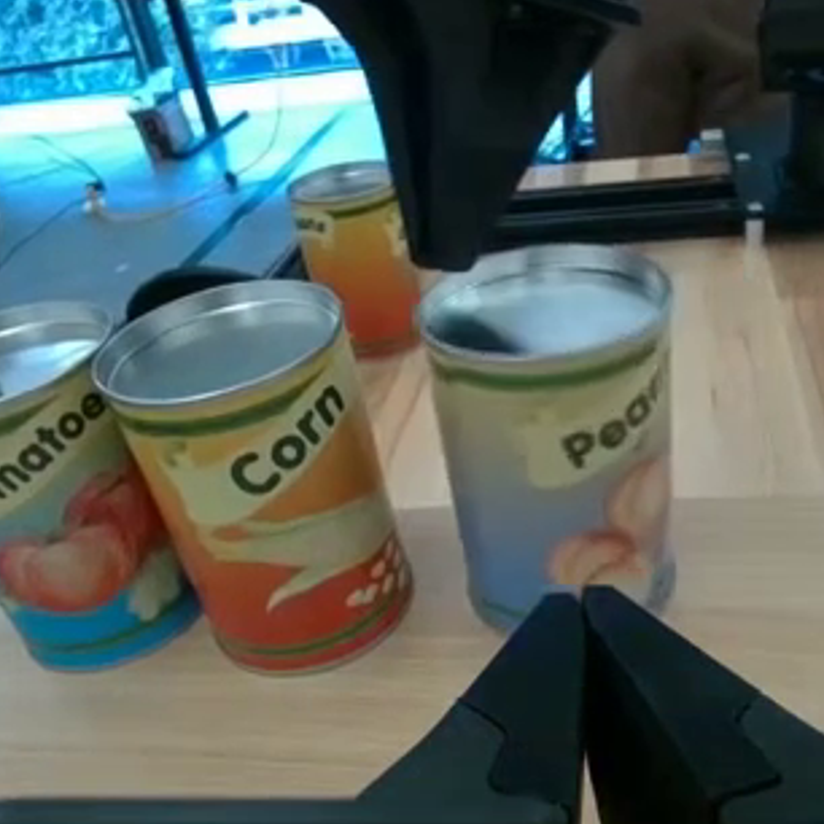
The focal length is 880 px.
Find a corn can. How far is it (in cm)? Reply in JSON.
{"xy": [257, 480], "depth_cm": 22.4}
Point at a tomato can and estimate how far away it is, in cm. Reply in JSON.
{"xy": [28, 507], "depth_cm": 23.9}
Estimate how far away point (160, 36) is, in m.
4.036
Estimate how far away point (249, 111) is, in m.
4.315
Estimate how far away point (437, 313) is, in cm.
22.9
